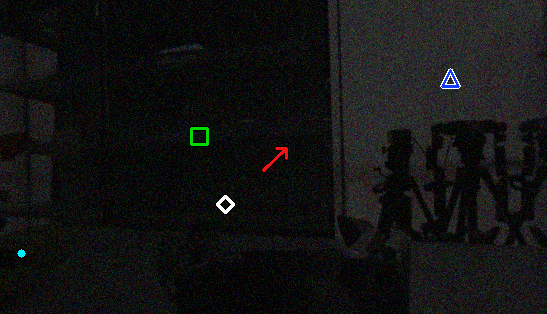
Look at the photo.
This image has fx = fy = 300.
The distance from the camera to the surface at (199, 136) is 1.24 m.
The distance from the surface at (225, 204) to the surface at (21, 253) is 1.08 m.
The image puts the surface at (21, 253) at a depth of 0.41 m.
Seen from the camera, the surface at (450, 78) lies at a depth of 1.48 m.
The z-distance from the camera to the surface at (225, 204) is 1.48 m.
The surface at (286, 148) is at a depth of 1.51 m.
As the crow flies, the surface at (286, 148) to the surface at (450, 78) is 0.90 m.
